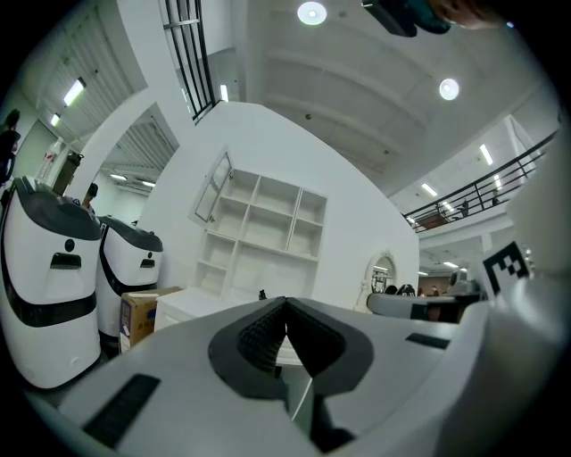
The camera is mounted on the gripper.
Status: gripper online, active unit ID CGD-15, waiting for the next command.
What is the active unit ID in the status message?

CGD-15

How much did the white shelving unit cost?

I can't tell the shelving unit's price from a photo.

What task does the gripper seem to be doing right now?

No clear task; its jaws look empty

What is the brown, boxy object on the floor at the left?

A cardboard box

How far is the lamp near (261, 294) from me, looking through this camera?

approx. 91 centimeters

is the spot at pixel (331, 287) nearer to camera compared to the spot at pixel (379, 229)
True or false?

true

